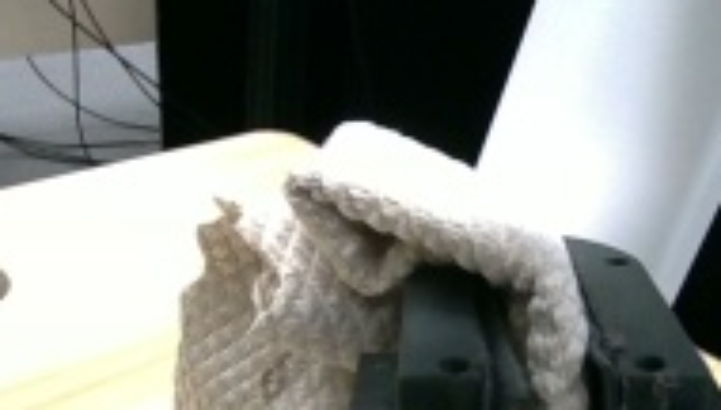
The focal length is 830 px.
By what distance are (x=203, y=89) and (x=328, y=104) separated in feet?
0.773

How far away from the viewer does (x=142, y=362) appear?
0.352 m

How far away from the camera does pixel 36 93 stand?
2317 millimetres

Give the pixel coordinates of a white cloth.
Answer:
(316,347)

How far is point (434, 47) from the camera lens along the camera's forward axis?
51.85 inches

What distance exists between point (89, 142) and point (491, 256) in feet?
6.731

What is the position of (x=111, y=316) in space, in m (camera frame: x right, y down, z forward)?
(-0.110, 0.051, 0.380)

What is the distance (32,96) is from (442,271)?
235.9 cm

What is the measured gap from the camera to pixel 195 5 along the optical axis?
1490 millimetres

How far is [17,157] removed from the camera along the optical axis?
1.972 m

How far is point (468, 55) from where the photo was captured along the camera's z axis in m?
1.271

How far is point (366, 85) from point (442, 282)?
4.477 ft

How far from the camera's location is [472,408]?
7.6 centimetres

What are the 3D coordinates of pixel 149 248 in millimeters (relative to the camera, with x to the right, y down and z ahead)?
(-106, 23, 437)

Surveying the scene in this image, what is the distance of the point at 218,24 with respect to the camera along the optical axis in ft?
4.982

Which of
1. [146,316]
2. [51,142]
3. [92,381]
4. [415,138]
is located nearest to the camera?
[92,381]

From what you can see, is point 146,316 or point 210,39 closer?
point 146,316

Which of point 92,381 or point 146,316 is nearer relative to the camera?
point 92,381
